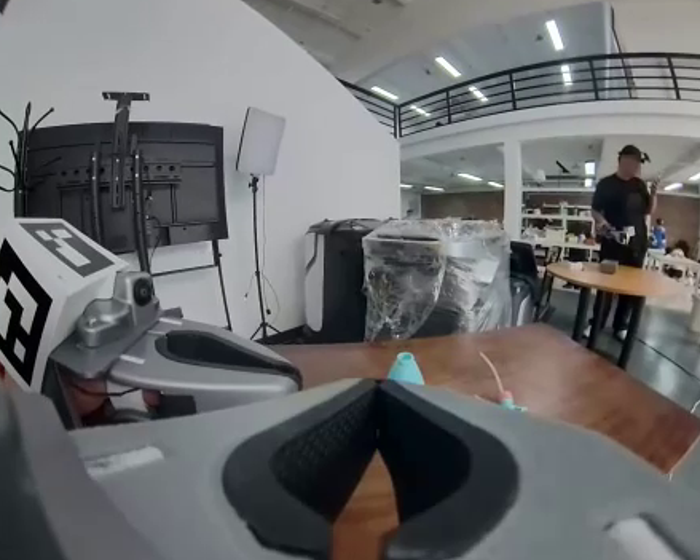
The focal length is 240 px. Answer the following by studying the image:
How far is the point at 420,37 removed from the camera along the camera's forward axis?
293.3 centimetres

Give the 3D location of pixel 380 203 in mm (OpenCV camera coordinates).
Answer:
(319, -827, 2496)

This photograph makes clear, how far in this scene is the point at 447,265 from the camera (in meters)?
0.78

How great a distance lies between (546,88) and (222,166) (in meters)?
4.55

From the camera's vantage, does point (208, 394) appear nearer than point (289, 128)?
Yes

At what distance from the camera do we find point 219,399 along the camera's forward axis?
0.355ft

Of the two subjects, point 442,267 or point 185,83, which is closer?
point 442,267

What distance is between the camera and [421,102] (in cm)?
408.2

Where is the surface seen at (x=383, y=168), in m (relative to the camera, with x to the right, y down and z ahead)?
(0.354, -1.240, 2.478)

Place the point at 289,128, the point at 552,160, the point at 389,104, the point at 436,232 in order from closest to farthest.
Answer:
the point at 436,232 → the point at 289,128 → the point at 552,160 → the point at 389,104

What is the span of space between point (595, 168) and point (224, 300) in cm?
557.6

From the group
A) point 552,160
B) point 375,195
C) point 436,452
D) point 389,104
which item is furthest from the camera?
point 389,104

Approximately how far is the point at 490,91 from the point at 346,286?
4391mm

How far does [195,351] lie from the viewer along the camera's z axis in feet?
0.52

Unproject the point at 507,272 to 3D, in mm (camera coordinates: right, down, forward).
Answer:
(737, -27, 986)

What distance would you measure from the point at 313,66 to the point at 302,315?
213.7 centimetres

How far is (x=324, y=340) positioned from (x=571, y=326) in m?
2.34

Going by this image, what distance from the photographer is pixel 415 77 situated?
383.9cm

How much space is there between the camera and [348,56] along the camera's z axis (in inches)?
143.80

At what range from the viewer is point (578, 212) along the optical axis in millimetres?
2601

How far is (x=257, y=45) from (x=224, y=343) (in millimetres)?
2148

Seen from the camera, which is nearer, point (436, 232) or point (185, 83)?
point (436, 232)

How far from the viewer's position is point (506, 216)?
128.05 inches
